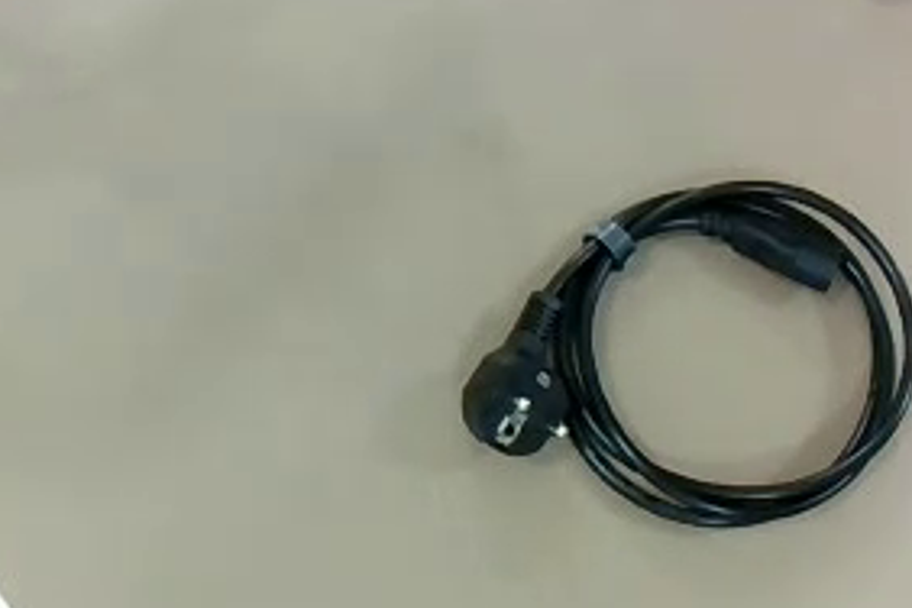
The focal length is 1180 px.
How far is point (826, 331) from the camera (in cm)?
47.5
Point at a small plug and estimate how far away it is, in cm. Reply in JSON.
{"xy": [515, 399], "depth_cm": 43.4}
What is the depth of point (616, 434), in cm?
44.8
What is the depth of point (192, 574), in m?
0.457
